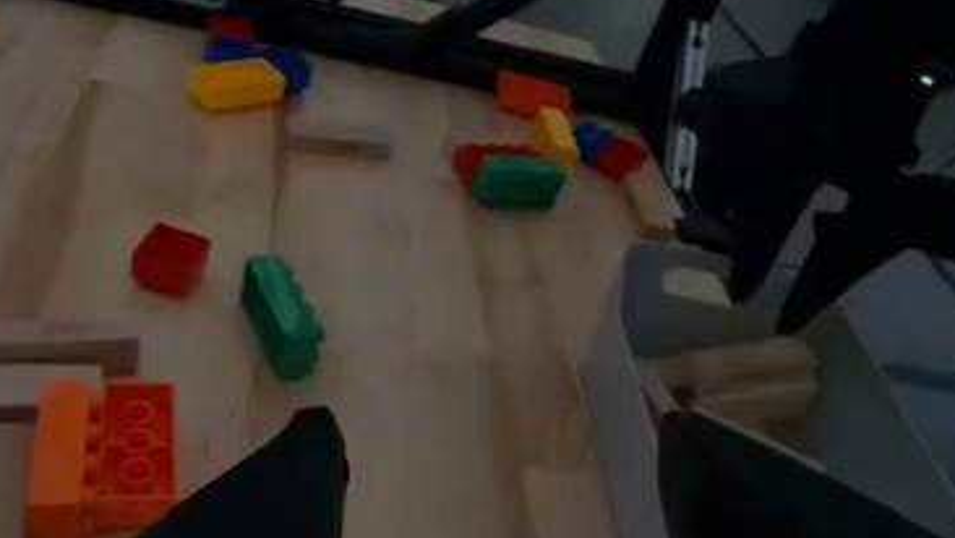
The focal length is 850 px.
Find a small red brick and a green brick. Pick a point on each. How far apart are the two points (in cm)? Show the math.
Small red brick: at (173, 259), depth ~ 45.2 cm
Green brick: at (280, 314), depth ~ 42.8 cm
Offset across the image ~ 6.8 cm
Depth offset = 45.2 - 42.8 = 2.4 cm
Straight-line distance = sqrt(offset across the image**2 + depth offset**2) = sqrt(6.8**2 + 2.4**2) = 7.2 cm
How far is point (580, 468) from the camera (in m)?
0.45
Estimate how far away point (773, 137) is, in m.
0.38
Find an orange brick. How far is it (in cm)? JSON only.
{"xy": [61, 463], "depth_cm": 33.1}
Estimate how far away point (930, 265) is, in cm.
280.0
